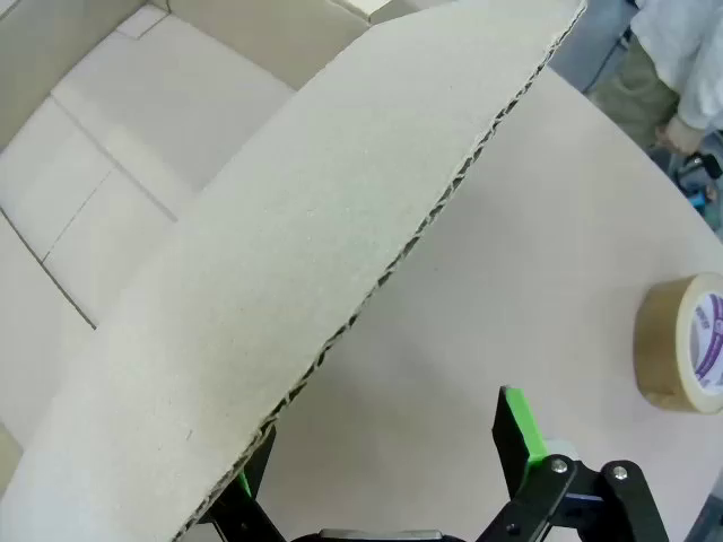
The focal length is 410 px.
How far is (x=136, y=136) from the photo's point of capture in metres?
0.257

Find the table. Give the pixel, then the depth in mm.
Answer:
[541, 260], 274 mm

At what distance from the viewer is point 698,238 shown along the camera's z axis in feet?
0.978

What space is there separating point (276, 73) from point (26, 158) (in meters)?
0.221

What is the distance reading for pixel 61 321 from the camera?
0.231 meters

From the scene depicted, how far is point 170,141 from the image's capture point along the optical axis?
259mm

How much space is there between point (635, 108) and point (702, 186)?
1.275ft

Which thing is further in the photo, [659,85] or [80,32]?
[659,85]

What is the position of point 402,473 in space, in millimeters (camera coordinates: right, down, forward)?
(25, 122, 242)

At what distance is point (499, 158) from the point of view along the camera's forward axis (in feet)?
0.931

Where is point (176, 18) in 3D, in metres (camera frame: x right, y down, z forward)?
(-0.162, -0.228, 0.278)

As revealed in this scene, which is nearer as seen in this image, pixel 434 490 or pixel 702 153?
pixel 434 490

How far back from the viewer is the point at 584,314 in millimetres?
272

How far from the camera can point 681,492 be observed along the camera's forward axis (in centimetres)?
25.8

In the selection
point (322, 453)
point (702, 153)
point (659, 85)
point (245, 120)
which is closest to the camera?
point (322, 453)

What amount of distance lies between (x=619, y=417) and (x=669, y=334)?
7.5cm

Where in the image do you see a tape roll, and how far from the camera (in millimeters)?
(684, 344), 227 millimeters

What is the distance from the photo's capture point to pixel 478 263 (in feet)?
0.881
